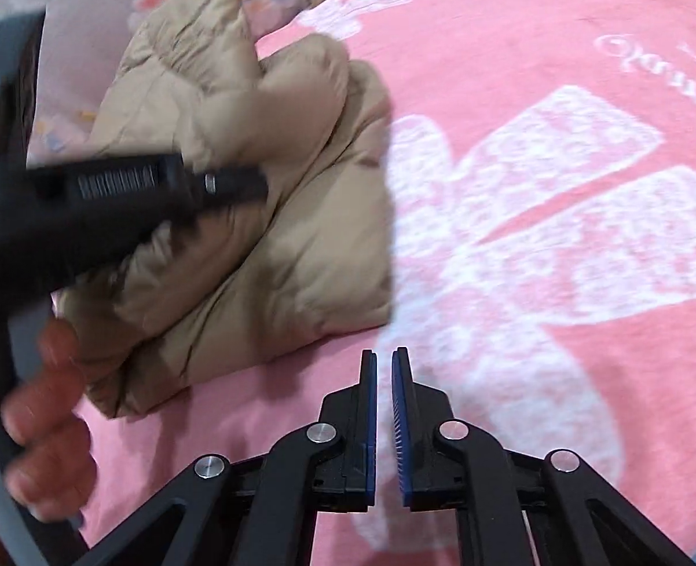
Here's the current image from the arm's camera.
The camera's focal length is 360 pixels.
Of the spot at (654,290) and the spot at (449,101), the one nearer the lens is the spot at (654,290).
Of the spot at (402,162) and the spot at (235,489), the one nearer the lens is the spot at (235,489).
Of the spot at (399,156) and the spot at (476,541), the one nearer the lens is the spot at (476,541).
